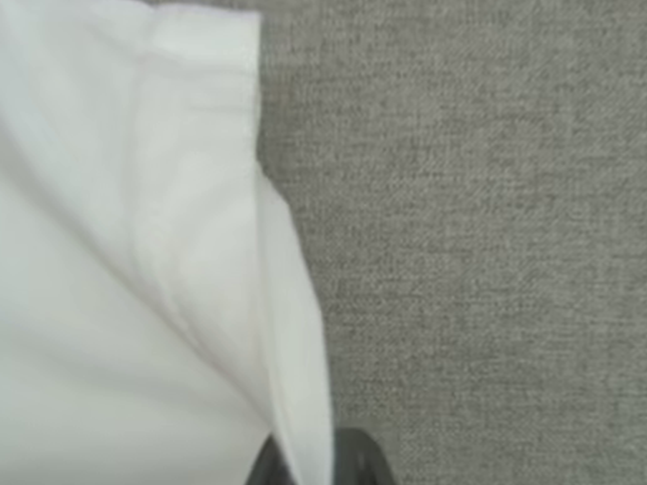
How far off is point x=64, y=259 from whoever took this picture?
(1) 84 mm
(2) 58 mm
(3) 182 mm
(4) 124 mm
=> 4
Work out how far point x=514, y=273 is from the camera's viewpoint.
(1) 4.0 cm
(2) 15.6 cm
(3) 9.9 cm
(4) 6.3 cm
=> 2
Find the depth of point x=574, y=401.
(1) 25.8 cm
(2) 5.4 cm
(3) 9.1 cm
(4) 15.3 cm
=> 4
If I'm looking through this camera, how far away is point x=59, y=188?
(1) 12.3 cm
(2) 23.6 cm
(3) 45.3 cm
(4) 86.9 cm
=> 1
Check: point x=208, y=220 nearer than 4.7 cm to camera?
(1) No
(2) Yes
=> 1
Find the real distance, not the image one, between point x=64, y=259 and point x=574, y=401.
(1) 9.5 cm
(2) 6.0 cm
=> 1
